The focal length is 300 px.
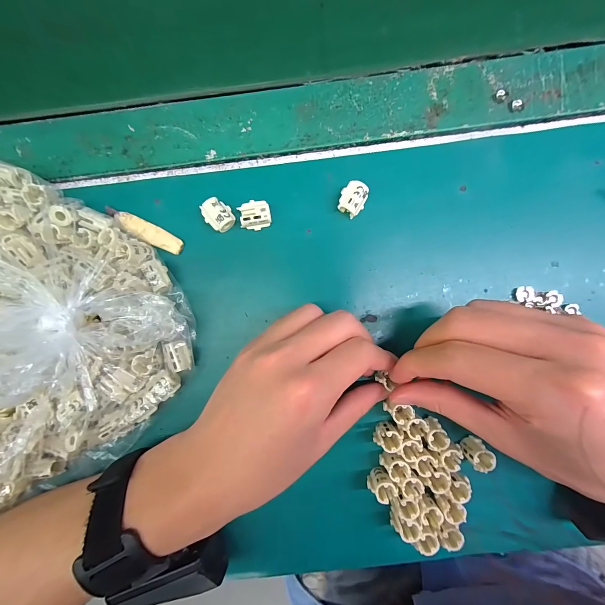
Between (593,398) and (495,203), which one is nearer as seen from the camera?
(593,398)

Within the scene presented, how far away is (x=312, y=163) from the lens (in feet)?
0.741

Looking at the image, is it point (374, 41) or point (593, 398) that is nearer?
point (593, 398)

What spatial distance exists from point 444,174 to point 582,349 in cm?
15.0

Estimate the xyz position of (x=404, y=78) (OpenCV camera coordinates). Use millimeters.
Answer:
(76, -167, 223)

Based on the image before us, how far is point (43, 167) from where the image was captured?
0.732 ft

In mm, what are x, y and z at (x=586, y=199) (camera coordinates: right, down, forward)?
(210, -76, 221)

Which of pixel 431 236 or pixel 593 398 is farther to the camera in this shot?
pixel 431 236

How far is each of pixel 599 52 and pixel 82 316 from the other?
1.326 ft

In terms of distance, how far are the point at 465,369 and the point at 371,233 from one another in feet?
0.389

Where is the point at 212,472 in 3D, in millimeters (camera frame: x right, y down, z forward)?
(-49, 94, 165)

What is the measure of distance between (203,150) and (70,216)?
10.3 cm

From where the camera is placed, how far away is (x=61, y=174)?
0.735 feet

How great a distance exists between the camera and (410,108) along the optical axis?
8.73 inches

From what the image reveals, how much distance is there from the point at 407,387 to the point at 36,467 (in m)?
0.256

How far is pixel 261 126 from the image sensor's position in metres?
0.225

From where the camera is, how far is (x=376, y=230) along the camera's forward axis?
8.84 inches

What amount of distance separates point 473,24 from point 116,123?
0.284 metres

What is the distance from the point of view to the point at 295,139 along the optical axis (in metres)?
0.224

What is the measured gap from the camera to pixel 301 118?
0.736ft

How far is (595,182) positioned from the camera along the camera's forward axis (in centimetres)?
22.0
